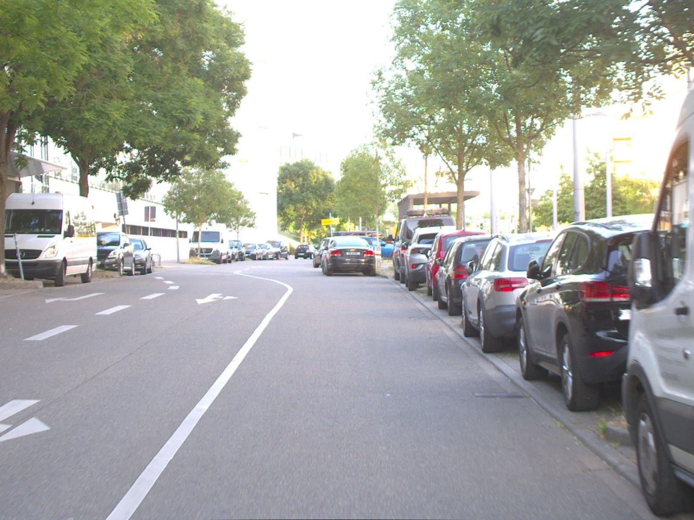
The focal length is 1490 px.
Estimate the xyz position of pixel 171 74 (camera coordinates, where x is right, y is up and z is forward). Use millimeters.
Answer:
(-4413, 4636, 37293)

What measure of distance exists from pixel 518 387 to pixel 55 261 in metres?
25.9

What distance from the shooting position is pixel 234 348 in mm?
19199

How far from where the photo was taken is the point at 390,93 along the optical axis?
35.6 metres

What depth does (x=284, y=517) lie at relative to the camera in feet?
26.5

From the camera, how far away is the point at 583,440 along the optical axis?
37.1 feet

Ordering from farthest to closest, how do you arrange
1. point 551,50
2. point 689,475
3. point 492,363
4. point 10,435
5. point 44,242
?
point 44,242 → point 492,363 → point 10,435 → point 551,50 → point 689,475

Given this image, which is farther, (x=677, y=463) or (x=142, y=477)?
(x=142, y=477)

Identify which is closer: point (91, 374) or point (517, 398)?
point (517, 398)

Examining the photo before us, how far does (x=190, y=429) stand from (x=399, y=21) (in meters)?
24.7

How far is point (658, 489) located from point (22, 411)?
6354mm

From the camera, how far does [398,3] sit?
119 ft

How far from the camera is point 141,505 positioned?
28.0ft

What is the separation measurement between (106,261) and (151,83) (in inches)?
360

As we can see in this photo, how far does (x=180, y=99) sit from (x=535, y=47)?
27329 mm

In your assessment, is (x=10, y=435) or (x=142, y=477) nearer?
(x=142, y=477)

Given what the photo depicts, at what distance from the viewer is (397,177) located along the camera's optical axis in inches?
2979

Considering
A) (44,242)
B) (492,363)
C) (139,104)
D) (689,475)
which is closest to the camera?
(689,475)

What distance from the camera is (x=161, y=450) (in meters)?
10.6

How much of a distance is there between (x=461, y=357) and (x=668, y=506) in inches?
410

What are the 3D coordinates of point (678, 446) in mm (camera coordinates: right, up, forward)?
(1653, -922, 7433)

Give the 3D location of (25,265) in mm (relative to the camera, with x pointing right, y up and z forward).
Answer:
(-8428, -154, 38898)

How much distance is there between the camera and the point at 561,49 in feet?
33.2
